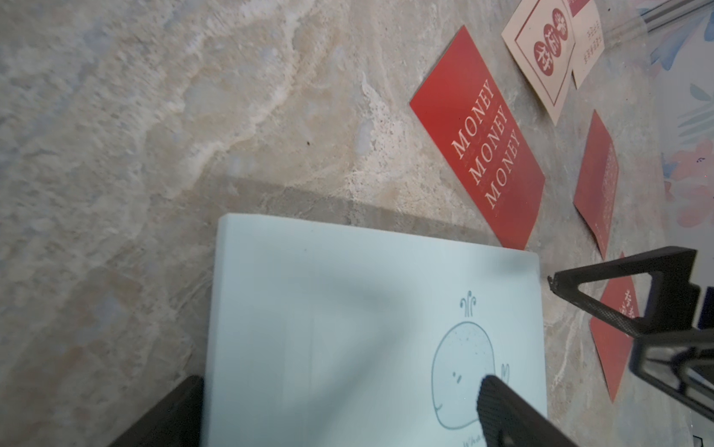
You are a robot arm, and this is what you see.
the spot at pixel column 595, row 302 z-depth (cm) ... 20.8
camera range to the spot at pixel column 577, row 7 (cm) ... 35.0
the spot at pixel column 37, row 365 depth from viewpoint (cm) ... 7.3
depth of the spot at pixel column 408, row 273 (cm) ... 12.5
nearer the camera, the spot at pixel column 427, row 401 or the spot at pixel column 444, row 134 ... spot at pixel column 427, row 401
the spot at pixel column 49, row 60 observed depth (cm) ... 8.0
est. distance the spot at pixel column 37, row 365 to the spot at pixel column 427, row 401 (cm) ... 13.4
